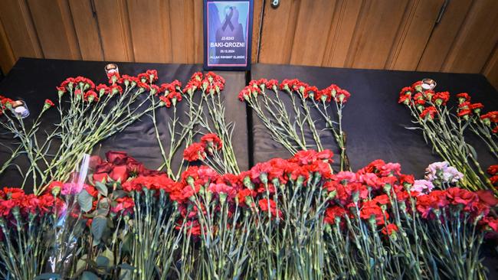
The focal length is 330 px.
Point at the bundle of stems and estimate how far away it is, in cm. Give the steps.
Location: (446, 132)
Endpoints: (413, 85), (496, 194)
Apparent span = √((496 - 413)² + (194 - 85)²) = 137 px
Physical span ≈ 46.0 cm
Distance = focal length · physical span / apparent span = 330 · 46.0 / 137 = 110.8 cm
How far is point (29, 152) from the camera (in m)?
0.961
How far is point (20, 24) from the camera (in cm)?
131.0
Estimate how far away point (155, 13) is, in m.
1.318
